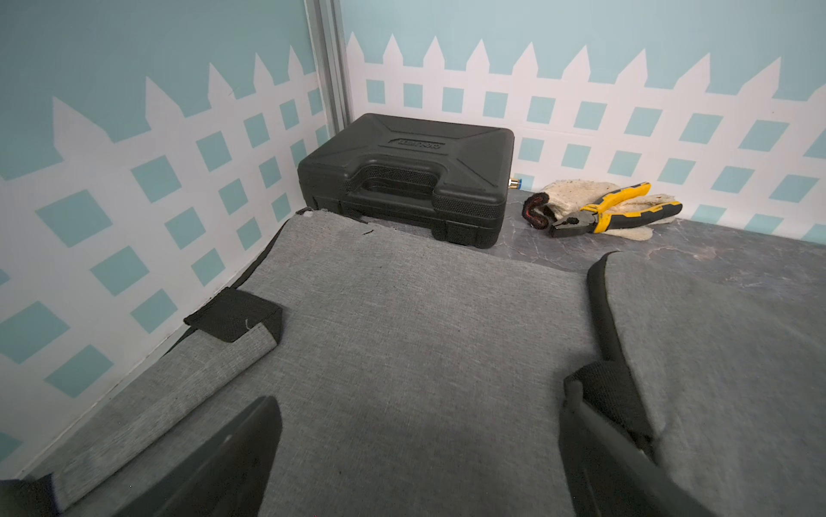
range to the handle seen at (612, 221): 0.33 meters
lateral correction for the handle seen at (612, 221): Right
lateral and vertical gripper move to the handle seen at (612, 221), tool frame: Right: 0.22 meters / down: 0.03 meters
